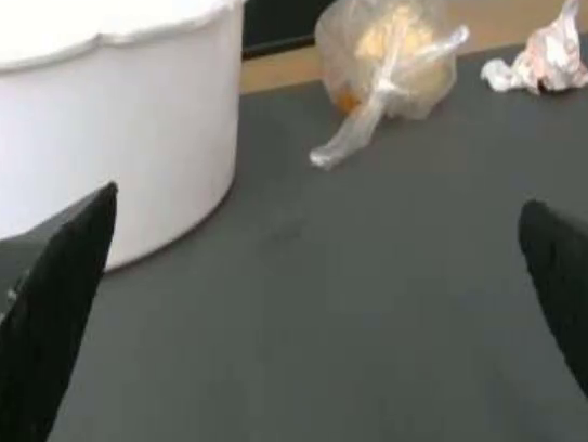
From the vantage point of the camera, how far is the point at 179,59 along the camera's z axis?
0.781 feet

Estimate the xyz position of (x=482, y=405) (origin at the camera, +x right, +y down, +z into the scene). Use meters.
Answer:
(0.064, 0.047, 0.182)

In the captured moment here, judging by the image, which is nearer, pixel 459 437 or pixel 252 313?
pixel 459 437

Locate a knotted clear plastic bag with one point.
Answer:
[390,57]

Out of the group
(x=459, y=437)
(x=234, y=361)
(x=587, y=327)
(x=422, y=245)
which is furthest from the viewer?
(x=422, y=245)

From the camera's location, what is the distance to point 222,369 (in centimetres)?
20.5

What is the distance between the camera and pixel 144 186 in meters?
0.249

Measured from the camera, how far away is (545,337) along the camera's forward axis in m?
0.203

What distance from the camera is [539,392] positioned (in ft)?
0.604

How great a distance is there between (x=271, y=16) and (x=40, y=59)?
40.4 cm

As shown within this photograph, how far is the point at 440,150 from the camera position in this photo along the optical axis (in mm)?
342

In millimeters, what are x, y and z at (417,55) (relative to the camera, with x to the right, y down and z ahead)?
(84, -85, 363)

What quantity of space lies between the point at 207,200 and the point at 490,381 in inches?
6.27

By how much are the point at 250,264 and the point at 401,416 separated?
0.102 metres

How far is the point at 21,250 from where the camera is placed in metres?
0.096

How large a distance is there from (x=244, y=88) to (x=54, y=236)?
40.9 centimetres

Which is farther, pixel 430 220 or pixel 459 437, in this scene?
pixel 430 220

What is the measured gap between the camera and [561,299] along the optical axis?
0.360ft

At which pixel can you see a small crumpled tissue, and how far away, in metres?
(547,54), 0.387 metres
